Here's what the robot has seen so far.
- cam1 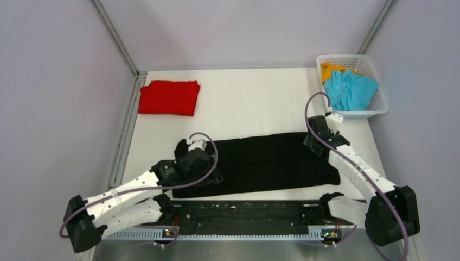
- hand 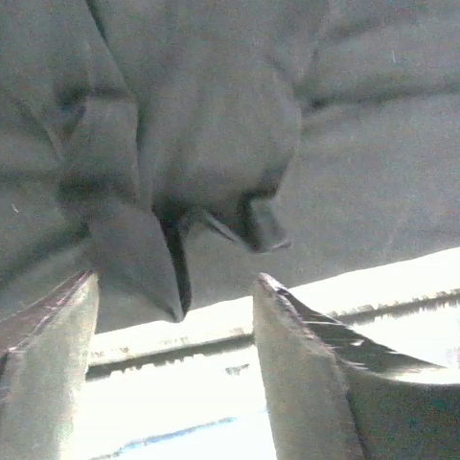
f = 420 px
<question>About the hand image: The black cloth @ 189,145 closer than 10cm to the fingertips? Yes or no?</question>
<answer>yes</answer>
